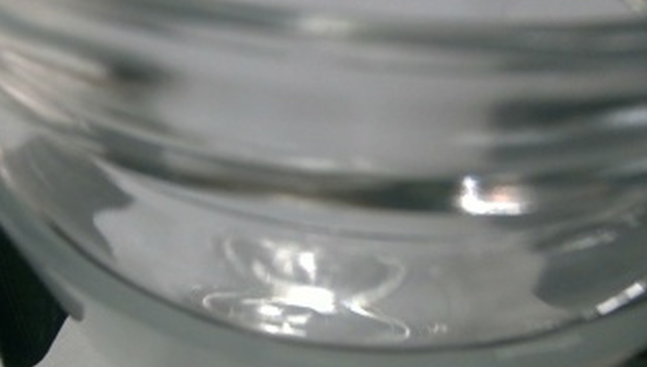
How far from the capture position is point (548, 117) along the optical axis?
0.660ft

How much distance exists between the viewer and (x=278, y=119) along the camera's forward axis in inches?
7.10

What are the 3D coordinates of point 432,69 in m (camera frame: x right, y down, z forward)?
(0.047, -0.050, 0.204)

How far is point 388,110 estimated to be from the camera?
19.0cm

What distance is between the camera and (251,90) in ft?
0.610

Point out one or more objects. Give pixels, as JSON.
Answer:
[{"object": "glass jar", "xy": [330, 193]}]

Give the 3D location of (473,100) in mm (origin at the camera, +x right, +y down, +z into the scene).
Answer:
(64, -36, 200)

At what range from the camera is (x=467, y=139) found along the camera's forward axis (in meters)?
0.189

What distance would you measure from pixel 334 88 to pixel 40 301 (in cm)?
14.5

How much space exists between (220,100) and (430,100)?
0.088 metres

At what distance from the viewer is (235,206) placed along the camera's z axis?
0.484 ft

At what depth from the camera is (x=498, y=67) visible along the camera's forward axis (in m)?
0.210

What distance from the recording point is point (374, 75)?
0.649 ft

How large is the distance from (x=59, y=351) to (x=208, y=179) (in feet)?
0.232
